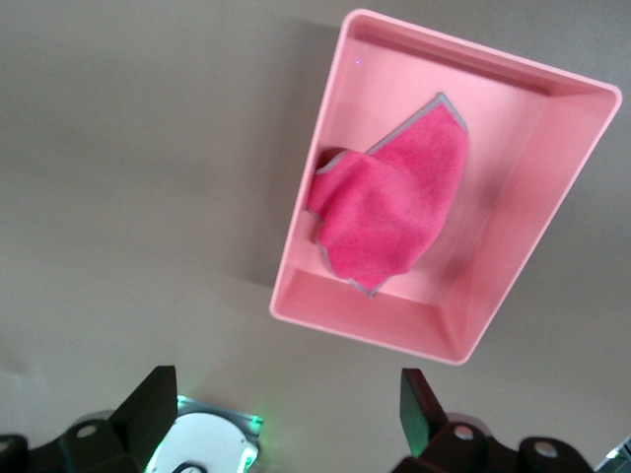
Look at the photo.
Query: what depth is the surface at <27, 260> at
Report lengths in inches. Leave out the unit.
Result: 21.7
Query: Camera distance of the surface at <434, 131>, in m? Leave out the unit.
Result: 0.427
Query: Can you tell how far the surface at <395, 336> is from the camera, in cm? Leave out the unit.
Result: 46.6
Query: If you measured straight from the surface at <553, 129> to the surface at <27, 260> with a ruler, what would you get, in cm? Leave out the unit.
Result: 70.3
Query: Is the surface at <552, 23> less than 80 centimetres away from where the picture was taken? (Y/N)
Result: Y.
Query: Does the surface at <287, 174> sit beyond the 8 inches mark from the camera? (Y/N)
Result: Y.
